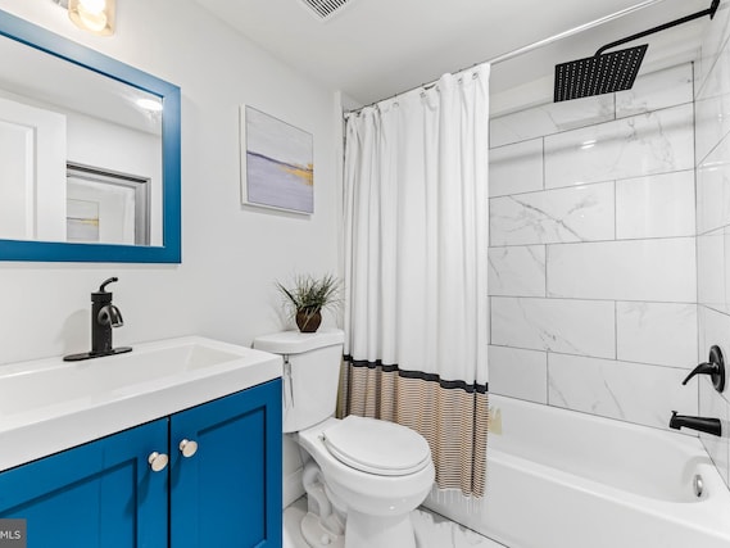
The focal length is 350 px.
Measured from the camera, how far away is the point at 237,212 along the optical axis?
154cm

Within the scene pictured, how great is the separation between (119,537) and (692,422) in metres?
1.84

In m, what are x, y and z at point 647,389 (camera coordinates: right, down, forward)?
(1.41, 0.58, 1.83)

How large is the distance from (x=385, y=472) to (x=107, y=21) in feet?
5.93

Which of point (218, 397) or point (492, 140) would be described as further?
point (492, 140)

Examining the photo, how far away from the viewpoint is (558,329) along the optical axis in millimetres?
2069

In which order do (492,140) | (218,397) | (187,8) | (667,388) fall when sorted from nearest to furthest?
(218,397), (187,8), (667,388), (492,140)

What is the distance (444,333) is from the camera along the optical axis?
167 centimetres

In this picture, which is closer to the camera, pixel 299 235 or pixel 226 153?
pixel 226 153

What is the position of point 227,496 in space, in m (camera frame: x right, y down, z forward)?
(-0.38, 0.61, 0.93)

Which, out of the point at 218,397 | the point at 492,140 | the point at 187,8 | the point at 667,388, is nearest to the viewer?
the point at 218,397

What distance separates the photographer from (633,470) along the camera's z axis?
178 centimetres

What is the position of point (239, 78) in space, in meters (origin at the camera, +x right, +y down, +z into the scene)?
(-0.58, -0.89, 1.55)

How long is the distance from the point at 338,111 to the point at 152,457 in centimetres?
194

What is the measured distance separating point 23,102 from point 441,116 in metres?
1.58

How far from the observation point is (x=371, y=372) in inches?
74.3

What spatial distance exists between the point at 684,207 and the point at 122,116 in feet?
8.07

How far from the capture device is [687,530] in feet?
3.80

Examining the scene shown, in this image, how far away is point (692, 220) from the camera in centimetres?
175

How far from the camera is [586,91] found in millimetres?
1731

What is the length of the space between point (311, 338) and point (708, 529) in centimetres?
146

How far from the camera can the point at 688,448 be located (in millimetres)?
1638

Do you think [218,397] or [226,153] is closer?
[218,397]
